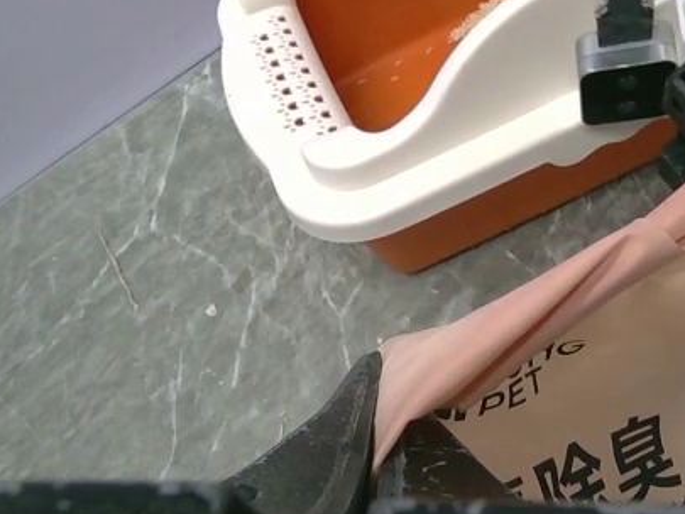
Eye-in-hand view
Between the litter box located at (452, 139) and the spot at pixel (416, 431), the lens is nearest to the spot at pixel (416, 431).
Between the spot at pixel (32, 445) and the spot at pixel (650, 420), the lens is nearest to the spot at pixel (650, 420).
Between the spot at pixel (597, 345) and the spot at pixel (337, 420), the lens is nearest to the spot at pixel (337, 420).
